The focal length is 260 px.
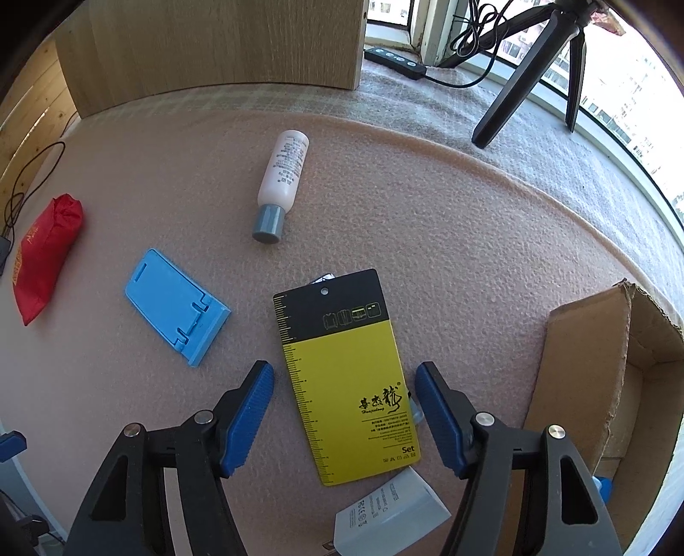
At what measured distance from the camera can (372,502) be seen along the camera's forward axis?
9.4 centimetres

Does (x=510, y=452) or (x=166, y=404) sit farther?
(x=166, y=404)

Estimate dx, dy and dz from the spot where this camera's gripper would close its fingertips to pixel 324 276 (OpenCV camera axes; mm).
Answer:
(-10, -46, 1)

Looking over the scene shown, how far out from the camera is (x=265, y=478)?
10.8 cm

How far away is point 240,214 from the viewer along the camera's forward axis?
0.143m

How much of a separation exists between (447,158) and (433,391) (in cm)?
14.8

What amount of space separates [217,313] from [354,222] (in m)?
0.087

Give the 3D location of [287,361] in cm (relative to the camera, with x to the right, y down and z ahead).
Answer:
(-2.6, 2.9, 11.6)

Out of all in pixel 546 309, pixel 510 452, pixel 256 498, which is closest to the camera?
pixel 510 452

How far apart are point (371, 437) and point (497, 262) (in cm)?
11.8

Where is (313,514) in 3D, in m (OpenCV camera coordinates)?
(-0.016, 0.114, 0.103)

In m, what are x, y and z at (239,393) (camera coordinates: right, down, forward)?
(-0.039, 0.036, 0.089)

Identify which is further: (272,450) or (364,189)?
(364,189)

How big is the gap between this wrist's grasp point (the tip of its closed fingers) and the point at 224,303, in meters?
0.072

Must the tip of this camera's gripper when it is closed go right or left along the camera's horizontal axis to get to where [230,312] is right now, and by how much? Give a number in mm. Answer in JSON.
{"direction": "left", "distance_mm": 59}

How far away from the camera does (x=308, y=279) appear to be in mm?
133

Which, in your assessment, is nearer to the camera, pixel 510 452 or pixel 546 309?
pixel 510 452

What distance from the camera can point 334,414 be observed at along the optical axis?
11.0 cm

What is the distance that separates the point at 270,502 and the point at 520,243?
211mm

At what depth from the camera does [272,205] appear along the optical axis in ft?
0.419

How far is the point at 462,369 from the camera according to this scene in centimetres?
12.1

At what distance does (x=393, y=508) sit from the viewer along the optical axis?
0.080 metres

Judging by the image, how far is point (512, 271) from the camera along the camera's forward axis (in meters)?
0.134

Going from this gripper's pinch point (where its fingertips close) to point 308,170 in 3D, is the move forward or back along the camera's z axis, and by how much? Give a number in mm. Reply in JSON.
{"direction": "forward", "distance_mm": 21}

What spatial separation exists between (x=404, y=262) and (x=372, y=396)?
70 millimetres

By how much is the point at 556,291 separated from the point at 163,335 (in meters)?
0.241

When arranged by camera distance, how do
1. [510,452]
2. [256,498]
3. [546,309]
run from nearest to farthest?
[510,452]
[256,498]
[546,309]
